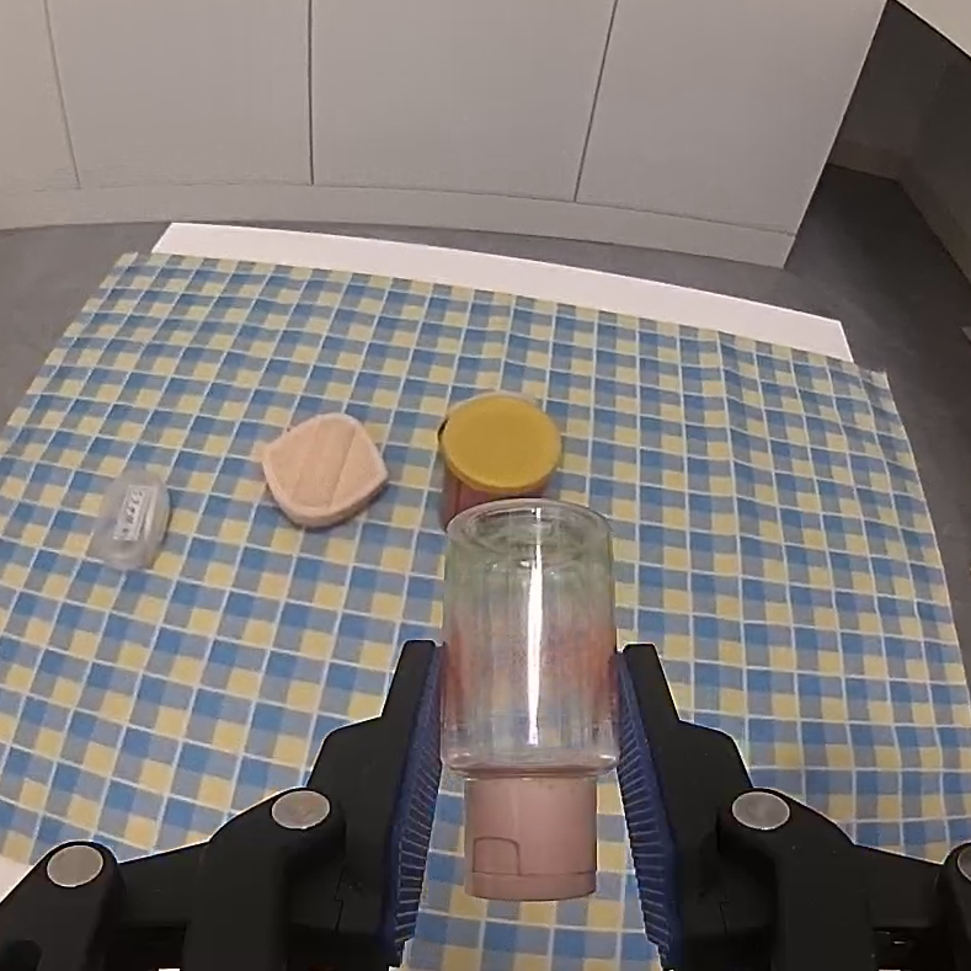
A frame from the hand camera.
When the beige compact is moved to the yellow-lidded jar, does it go right or left in the photo?
right
Is the beige compact more than 5 in wide from edge to edge? Write 1 for yes and 0 for no.
0
